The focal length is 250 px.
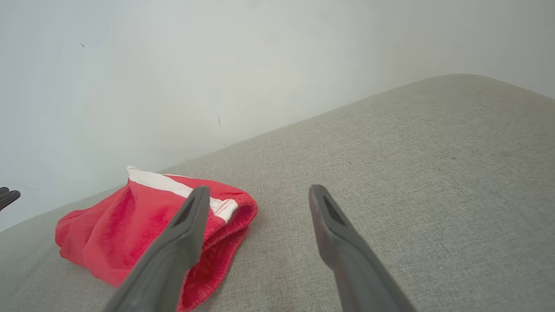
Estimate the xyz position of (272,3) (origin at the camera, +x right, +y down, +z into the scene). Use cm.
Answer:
(-0.9, -26.6, 44.3)

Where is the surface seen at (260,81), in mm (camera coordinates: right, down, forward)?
(-34, -149, 509)

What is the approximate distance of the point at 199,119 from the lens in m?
0.539

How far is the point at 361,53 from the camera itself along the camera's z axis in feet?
1.621

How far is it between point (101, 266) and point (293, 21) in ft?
1.508

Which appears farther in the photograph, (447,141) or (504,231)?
(447,141)

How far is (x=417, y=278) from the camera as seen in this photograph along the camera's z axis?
0.153 meters

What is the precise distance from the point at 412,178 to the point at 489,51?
0.475 m

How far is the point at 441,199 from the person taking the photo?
0.193 m

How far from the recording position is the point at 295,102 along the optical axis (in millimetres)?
534

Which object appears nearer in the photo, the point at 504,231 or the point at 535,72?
the point at 504,231

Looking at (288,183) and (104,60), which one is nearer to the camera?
(288,183)

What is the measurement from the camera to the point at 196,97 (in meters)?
0.517

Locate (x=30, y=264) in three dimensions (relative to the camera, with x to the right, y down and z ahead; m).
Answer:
(-0.315, 0.138, 0.290)

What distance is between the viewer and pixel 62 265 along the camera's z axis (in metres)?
0.265

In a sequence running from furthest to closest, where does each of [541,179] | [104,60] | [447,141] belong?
[104,60], [447,141], [541,179]

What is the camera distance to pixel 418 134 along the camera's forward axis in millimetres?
266

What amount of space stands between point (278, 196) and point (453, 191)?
0.145 meters

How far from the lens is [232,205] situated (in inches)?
7.74

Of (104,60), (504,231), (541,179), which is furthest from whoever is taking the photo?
(104,60)

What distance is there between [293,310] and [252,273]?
4.2cm

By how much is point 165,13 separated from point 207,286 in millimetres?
458
